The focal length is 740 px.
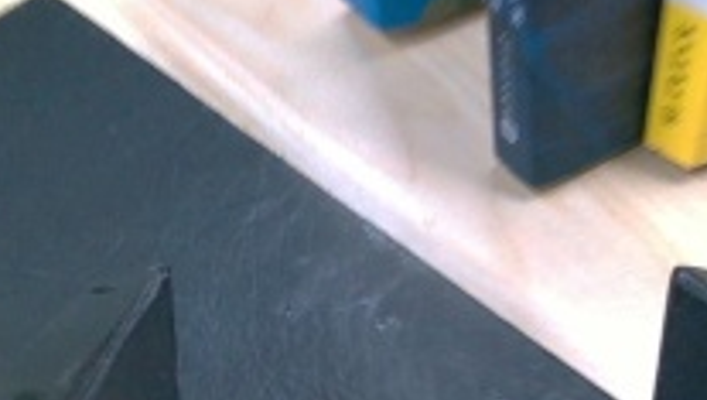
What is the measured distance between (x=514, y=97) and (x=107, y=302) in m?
0.11

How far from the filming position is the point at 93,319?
0.08 m

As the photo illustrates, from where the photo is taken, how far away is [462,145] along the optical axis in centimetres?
19.2

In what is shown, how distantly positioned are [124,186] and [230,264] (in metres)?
0.04

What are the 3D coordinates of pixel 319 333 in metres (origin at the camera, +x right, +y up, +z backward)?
(-0.006, -0.022, -0.121)

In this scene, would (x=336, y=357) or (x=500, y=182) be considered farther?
(x=500, y=182)

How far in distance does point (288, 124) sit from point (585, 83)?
0.268 ft

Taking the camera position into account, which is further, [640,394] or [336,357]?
[640,394]

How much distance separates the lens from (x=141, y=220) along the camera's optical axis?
0.15 meters

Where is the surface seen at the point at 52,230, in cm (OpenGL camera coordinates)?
(-6.0, -0.6, -14.7)

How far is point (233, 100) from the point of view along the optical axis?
0.22m

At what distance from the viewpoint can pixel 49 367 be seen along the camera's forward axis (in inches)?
2.64

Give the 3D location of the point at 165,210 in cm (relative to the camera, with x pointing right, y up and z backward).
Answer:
(-3.8, -0.2, -15.1)

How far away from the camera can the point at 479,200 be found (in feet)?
0.59

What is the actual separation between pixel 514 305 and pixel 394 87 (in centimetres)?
7.7

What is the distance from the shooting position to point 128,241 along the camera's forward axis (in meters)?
0.14

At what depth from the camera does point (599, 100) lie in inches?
6.47

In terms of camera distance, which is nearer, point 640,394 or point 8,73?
point 640,394

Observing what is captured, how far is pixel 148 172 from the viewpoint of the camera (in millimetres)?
161

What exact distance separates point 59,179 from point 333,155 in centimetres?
6.9

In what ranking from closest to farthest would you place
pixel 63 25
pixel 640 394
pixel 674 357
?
pixel 674 357 → pixel 640 394 → pixel 63 25

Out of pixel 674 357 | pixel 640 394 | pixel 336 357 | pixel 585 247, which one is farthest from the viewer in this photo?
pixel 585 247
